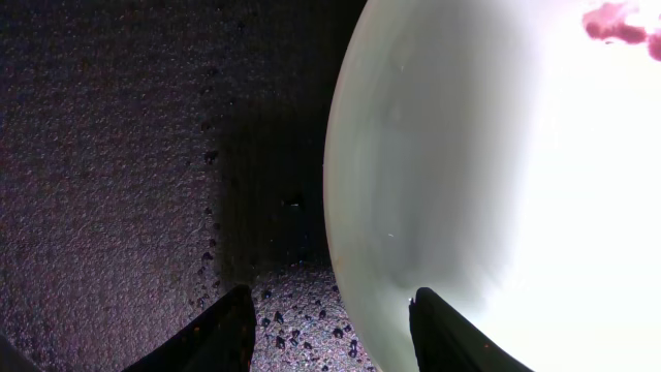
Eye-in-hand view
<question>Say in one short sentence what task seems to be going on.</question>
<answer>The gripper seems to be reaching for the edge of a dish.</answer>
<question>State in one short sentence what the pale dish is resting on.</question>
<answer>The pale dish is on a dark, textured surface.</answer>
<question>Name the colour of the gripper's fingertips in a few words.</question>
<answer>Black</answer>
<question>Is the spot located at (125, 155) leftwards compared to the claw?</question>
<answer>yep</answer>
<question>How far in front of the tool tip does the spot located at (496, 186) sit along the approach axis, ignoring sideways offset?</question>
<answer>approximately 2.3 centimetres</answer>
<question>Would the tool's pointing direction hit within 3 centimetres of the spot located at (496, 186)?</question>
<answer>nope</answer>
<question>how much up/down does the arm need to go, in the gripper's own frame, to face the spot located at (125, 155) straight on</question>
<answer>3.7 centimetres up</answer>
